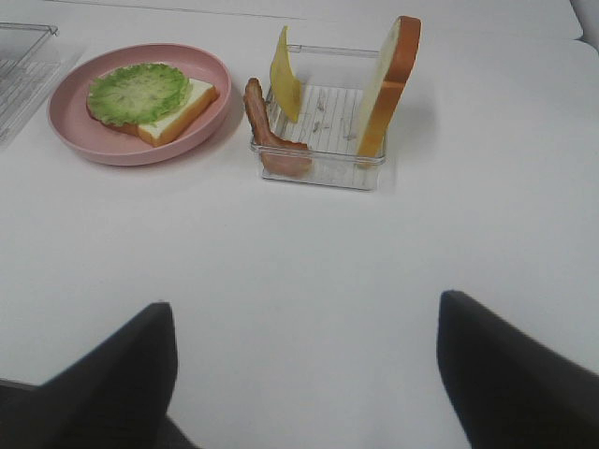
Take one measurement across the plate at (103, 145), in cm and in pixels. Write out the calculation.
Physical size ~ 19.8 cm
Edge pixels: (49, 117), (231, 92)
Apparent size = sqrt((231 - 49)**2 + (117 - 92)**2) = 184 px
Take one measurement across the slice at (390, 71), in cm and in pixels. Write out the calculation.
Physical size ~ 13.3 cm
Edge pixels: (358, 154), (412, 18)
Apparent size = sqrt((412 - 358)**2 + (154 - 18)**2) = 146 px
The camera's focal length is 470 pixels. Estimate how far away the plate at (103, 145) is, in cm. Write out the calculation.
Distance from the camera = focal length * physical size / apparent size = 470 * 19.8 / 184 = 50.6 cm
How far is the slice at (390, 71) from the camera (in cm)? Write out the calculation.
Distance from the camera = focal length * physical size / apparent size = 470 * 13.3 / 146 = 42.8 cm
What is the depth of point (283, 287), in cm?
40.5
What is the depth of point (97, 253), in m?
0.431
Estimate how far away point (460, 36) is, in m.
0.664
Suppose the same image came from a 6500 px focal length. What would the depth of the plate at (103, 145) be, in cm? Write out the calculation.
Distance from the camera = focal length * physical size / apparent size = 6500 * 19.8 / 184 = 699.5 cm
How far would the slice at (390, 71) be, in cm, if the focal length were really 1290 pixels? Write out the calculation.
Distance from the camera = focal length * physical size / apparent size = 1290 * 13.3 / 146 = 117.5 cm
